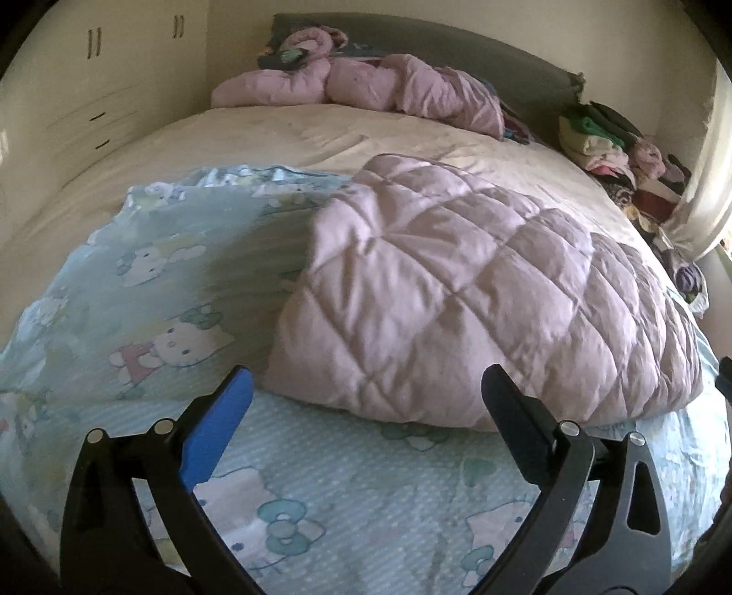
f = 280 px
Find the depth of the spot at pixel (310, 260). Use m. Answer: It's 0.183 m away.
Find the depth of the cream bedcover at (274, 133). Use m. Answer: It's 0.684 m away.
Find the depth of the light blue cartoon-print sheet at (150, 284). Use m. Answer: It's 0.249 m away.
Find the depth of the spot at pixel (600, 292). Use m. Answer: It's 0.175 m away.
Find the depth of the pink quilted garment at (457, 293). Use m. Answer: It's 0.173 m away.
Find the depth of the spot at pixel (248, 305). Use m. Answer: It's 0.248 m away.
